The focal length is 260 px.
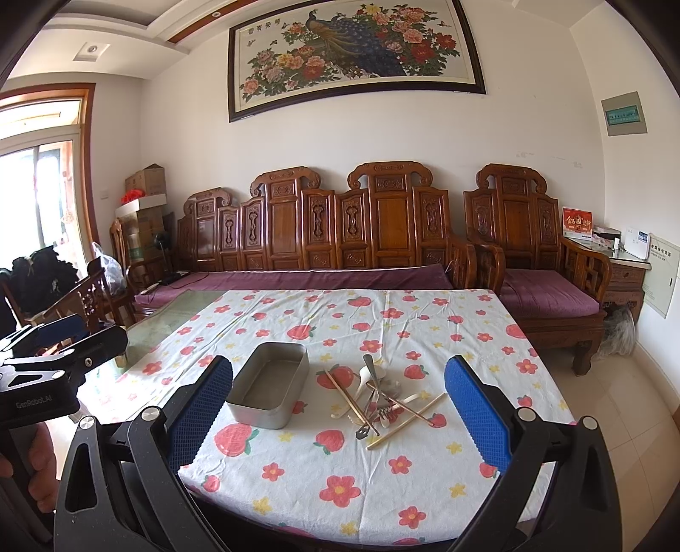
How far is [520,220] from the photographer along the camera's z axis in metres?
1.302

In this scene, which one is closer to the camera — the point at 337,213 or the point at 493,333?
the point at 493,333

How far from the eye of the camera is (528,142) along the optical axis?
117.6 cm

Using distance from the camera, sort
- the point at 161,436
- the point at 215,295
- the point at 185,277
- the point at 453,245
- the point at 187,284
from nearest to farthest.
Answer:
the point at 161,436
the point at 215,295
the point at 453,245
the point at 187,284
the point at 185,277

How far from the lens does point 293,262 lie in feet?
5.620

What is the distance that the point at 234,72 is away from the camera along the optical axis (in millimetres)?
1397

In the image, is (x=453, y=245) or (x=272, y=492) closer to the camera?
(x=272, y=492)

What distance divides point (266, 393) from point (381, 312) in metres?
0.437

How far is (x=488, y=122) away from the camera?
1217 mm

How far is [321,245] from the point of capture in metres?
1.648

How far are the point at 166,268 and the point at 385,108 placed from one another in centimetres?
201.0

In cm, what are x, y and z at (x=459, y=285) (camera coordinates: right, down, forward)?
(57.0, -0.4, 114.7)

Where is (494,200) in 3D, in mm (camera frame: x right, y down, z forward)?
(956, -528, 1334)

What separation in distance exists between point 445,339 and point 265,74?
6.554ft

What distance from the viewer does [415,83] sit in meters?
1.226

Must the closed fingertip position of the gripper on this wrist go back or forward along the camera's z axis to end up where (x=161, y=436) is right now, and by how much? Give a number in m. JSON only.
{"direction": "back", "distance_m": 0.069}

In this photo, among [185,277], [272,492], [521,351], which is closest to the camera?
[272,492]

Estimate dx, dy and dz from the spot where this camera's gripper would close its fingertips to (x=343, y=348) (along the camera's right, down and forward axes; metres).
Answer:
(0.011, 0.120, 0.515)

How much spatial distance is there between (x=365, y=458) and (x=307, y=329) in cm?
44.5

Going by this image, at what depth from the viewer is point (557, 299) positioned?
881mm

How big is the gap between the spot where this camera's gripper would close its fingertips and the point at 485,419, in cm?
7.6

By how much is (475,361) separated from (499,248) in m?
0.621

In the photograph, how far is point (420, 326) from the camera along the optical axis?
0.701 meters

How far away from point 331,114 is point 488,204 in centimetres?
114.5

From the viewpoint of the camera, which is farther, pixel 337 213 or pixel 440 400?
pixel 337 213

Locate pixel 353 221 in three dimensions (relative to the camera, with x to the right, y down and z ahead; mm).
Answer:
(92, -401, 1582)

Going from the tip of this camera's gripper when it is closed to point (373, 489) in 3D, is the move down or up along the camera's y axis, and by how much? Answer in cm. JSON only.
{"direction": "down", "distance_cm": 25.4}
